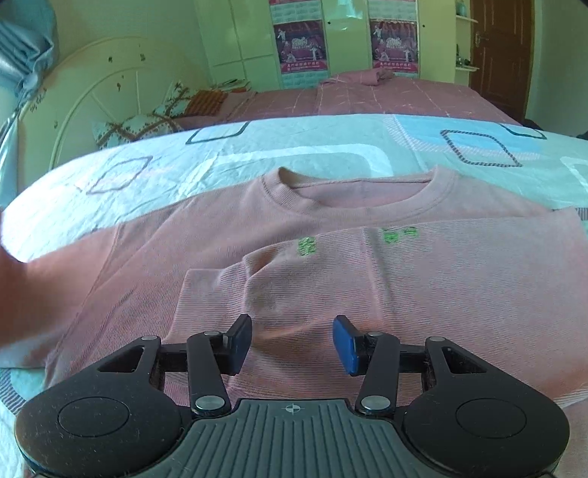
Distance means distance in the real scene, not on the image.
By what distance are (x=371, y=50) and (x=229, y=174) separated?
216.0 cm

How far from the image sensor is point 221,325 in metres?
0.17

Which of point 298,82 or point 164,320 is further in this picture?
point 298,82

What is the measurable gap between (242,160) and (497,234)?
306mm

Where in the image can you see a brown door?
[500, 48]

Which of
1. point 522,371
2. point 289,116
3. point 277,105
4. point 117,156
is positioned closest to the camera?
point 522,371

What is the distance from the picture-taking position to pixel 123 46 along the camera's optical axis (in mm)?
1000

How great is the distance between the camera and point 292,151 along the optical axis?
0.35 metres

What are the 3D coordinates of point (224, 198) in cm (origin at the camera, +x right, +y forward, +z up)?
(-7.2, 28.5, 4.3)

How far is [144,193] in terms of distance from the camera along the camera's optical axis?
1.111 feet

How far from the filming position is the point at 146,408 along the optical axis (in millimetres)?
48

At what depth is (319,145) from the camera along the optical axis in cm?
35.4

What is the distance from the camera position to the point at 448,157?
0.31 metres

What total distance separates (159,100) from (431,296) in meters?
1.74

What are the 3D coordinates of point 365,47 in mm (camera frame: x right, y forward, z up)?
(558, 1800, 1513)

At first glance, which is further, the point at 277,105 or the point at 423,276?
the point at 277,105

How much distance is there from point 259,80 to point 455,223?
7.691 ft

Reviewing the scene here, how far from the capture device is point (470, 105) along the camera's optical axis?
1.06 meters

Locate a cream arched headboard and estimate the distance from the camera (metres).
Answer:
(104, 98), 0.969 metres
